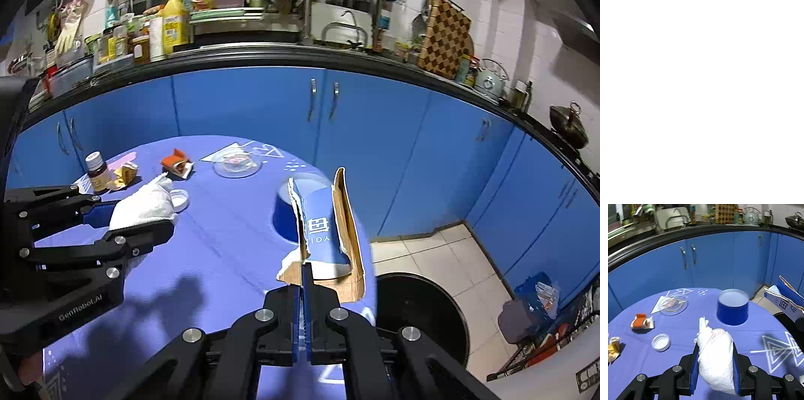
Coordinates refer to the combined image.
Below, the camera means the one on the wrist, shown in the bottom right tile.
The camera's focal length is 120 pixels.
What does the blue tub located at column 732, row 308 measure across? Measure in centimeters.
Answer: approximately 6.7 cm
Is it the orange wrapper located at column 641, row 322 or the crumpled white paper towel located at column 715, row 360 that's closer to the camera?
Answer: the crumpled white paper towel
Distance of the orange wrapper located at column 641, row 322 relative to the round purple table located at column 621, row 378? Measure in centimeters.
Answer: approximately 14.5 cm
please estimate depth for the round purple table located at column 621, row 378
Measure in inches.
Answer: approximately 7.0 in
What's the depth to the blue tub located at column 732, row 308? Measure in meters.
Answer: approximately 0.244 m
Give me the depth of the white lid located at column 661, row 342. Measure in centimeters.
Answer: approximately 23.8 cm
